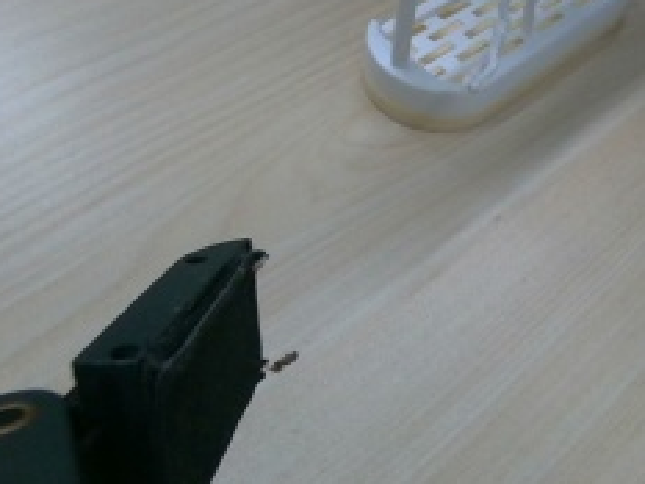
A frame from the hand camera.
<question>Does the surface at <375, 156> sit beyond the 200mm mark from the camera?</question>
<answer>Yes</answer>
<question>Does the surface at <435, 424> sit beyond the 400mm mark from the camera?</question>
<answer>No</answer>
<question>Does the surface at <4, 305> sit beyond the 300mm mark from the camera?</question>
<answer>No</answer>
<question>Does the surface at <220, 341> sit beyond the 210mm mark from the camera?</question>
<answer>No</answer>
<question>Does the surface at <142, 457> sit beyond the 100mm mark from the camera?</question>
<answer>No</answer>
